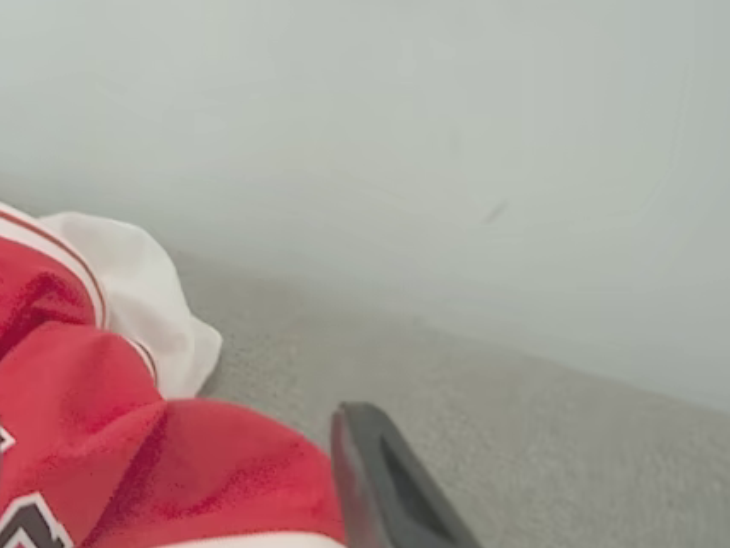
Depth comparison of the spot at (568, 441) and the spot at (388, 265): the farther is the spot at (388, 265).
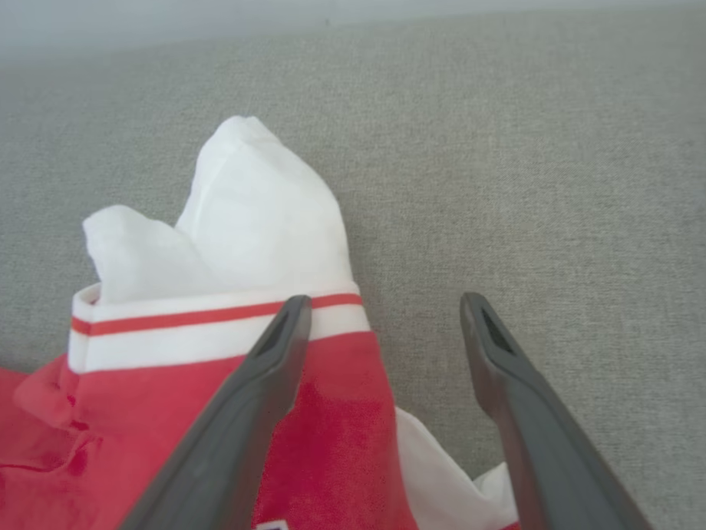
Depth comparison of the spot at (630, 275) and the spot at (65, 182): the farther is the spot at (65, 182).
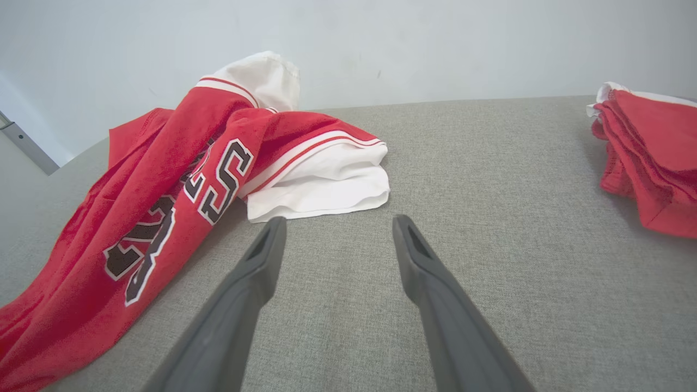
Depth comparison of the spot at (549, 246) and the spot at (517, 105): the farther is the spot at (517, 105).
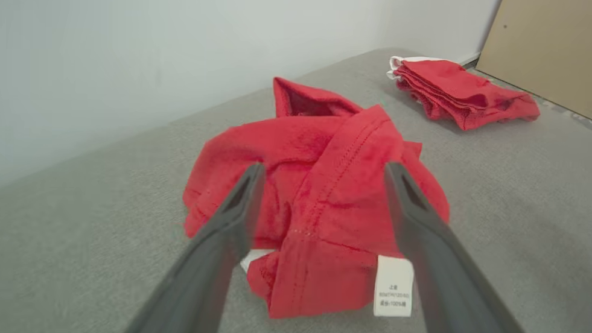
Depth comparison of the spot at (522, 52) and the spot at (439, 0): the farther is the spot at (522, 52).
